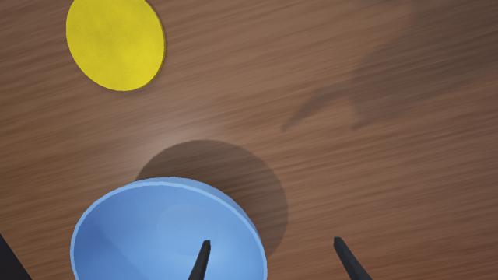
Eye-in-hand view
The coaster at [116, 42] closer than 34cm to the fingertips? (Y/N)
Answer: Y
How far must the arm move sideways so the gripper is aligned with the bowl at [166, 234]?
Answer: left 10.8cm
The bowl: how far in front of the fingers, along the direction the hand points?
Answer: 10.7cm
